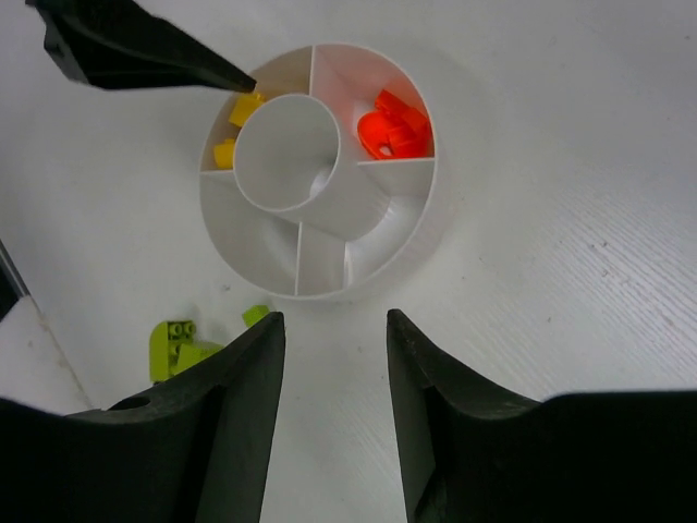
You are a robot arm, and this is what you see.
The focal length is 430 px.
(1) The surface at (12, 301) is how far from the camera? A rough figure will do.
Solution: Somewhere near 18 inches.
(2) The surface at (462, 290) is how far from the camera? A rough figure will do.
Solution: Somewhere near 12 inches.
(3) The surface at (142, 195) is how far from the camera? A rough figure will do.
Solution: Somewhere near 16 inches.
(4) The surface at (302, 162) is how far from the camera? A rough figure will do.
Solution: Somewhere near 10 inches.
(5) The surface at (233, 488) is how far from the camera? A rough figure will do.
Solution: Somewhere near 3 inches.
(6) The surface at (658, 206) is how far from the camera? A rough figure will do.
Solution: Somewhere near 10 inches.
